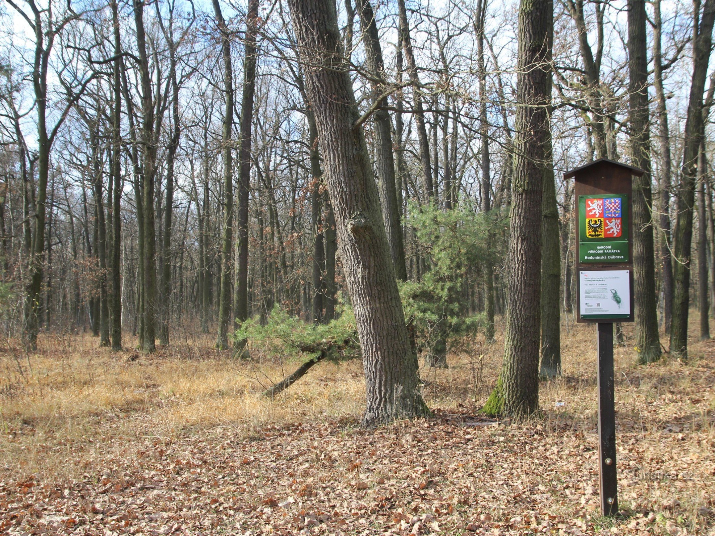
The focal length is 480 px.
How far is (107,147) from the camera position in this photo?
16160 mm

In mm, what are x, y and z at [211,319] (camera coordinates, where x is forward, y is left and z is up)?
(24714, 7449, -2649)

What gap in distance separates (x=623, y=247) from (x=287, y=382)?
21.1 ft

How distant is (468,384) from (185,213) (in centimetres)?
3150

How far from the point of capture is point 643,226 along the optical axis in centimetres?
1034

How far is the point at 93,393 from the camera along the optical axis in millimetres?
9212

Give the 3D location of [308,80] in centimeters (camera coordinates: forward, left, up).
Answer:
(623, 63, 243)

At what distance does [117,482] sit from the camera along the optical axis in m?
4.99

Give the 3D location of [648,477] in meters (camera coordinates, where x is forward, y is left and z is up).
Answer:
(4.30, -2.65, -1.90)

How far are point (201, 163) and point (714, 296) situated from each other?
25.8 metres

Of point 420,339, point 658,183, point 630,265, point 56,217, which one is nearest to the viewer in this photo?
point 630,265

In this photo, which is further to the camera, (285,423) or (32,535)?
(285,423)

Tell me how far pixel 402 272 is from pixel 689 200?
7758mm

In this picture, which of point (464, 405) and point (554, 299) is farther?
point (554, 299)

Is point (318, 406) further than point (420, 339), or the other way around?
point (420, 339)

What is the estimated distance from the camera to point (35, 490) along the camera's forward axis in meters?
4.83

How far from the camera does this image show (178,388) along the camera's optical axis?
9.87 metres

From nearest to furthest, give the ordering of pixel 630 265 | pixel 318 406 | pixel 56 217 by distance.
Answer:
pixel 630 265 → pixel 318 406 → pixel 56 217

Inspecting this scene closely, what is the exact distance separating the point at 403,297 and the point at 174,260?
91.1ft

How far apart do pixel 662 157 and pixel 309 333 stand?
907cm

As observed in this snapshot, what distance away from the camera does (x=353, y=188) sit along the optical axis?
613 centimetres

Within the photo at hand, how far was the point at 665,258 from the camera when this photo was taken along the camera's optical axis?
12.9 metres

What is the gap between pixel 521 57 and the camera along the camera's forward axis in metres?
6.32
